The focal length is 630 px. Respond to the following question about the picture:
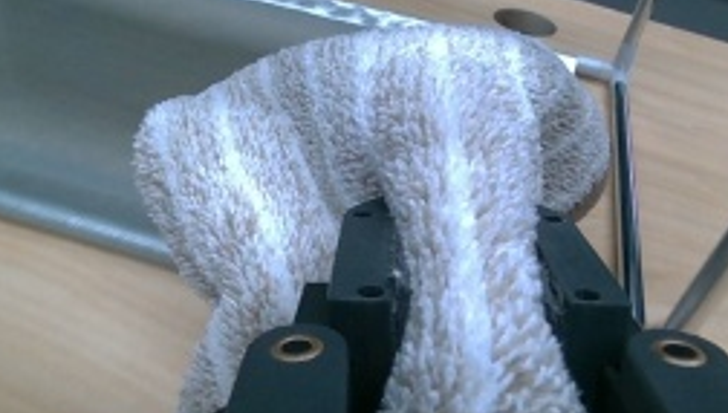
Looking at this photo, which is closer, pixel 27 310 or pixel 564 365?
pixel 564 365

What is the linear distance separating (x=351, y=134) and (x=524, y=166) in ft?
0.116

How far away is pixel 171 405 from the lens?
19.8 centimetres

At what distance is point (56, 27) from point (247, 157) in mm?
308

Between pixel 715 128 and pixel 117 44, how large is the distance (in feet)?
1.202

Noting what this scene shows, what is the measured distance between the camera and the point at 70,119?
310mm

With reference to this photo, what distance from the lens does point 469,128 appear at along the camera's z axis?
0.116 meters

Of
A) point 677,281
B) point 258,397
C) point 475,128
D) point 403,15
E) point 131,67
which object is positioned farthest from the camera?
point 403,15

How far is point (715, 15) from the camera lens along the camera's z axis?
1.519 m

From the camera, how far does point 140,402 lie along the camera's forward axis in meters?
0.198

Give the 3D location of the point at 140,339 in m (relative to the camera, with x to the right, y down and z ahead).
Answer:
(-0.076, 0.045, 0.216)

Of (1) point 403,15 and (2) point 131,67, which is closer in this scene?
(2) point 131,67

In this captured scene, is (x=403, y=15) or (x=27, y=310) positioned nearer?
(x=27, y=310)

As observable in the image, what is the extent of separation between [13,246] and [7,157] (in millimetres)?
59

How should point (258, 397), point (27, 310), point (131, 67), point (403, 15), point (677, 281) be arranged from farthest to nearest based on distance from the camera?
point (403, 15), point (131, 67), point (677, 281), point (27, 310), point (258, 397)

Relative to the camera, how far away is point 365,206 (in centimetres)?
11.7

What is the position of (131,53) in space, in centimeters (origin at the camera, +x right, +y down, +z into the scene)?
(-13.2, -8.7, 36.8)

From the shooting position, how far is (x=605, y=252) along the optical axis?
0.918 ft

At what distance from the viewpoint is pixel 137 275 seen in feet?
0.780

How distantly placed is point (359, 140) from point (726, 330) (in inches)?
8.06

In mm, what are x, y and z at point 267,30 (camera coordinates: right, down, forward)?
(-62, -113, 413)

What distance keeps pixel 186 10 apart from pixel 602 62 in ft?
0.933

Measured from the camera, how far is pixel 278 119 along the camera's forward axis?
0.137 meters
